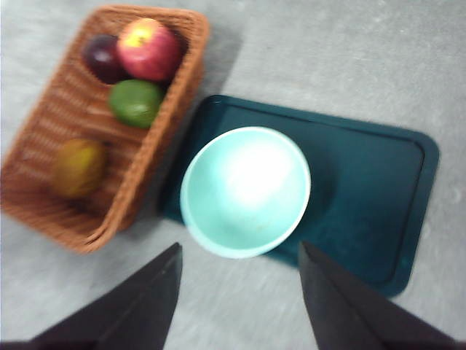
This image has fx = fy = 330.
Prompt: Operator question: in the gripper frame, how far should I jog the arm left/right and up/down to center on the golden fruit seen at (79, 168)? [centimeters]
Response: Aligning the claw with the golden fruit seen at (79, 168) in the tool frame takes 17.8 cm to the left and 5.4 cm down.

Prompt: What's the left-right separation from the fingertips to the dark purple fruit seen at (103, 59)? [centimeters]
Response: Close to 16.1 cm to the left.

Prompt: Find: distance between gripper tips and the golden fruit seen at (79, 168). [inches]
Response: Estimated at 11.9 in.

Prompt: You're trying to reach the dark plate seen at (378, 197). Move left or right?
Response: From what I can see, right.

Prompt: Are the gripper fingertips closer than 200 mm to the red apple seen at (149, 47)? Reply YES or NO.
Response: NO

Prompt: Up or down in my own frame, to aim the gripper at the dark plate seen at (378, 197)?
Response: Move down.

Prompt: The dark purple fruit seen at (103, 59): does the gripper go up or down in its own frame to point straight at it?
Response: The gripper should go up.

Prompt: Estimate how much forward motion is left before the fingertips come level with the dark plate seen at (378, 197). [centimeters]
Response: The dark plate seen at (378, 197): 18.2 cm.

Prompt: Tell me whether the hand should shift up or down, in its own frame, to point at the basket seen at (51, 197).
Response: To aim directly at the basket seen at (51, 197), the end effector must shift, in its own frame, down.

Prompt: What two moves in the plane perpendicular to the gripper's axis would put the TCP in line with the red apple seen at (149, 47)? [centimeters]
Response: Move the gripper 9.9 cm to the left and 7.0 cm up.

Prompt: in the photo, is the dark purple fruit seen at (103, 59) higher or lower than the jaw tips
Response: The dark purple fruit seen at (103, 59) is higher in the photo.

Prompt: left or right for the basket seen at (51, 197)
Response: My answer: left.

